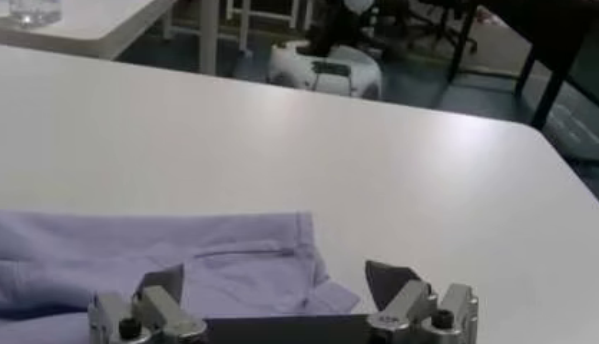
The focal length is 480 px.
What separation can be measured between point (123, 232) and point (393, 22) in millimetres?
3788

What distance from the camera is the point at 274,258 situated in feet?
1.104

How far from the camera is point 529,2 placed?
218.7cm

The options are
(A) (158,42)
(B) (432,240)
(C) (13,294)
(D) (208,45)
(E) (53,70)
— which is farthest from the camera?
(A) (158,42)

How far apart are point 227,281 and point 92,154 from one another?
0.194m

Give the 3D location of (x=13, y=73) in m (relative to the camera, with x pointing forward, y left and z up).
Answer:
(0.533, 0.323, 0.110)

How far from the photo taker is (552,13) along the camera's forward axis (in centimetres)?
201.9

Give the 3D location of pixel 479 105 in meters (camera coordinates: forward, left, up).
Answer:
(2.856, -1.060, 0.388)

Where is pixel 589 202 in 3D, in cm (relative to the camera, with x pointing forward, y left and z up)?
(47.0, -28.5, -3.1)

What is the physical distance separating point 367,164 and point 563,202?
0.634 ft

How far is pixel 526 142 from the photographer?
22.54 inches

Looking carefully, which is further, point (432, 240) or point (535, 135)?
point (535, 135)

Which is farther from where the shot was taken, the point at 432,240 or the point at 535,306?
the point at 432,240

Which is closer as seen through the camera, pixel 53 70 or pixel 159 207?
pixel 159 207

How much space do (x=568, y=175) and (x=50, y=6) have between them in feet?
2.324

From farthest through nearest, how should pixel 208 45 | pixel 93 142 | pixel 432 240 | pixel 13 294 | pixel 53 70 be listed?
1. pixel 208 45
2. pixel 53 70
3. pixel 93 142
4. pixel 432 240
5. pixel 13 294

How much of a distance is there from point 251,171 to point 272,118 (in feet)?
0.366

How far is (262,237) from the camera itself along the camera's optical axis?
353 millimetres

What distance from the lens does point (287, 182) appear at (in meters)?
0.422

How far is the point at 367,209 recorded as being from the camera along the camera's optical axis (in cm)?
40.3

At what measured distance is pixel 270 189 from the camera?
0.408 m

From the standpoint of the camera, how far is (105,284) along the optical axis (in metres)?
0.284

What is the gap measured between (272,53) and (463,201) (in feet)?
6.635
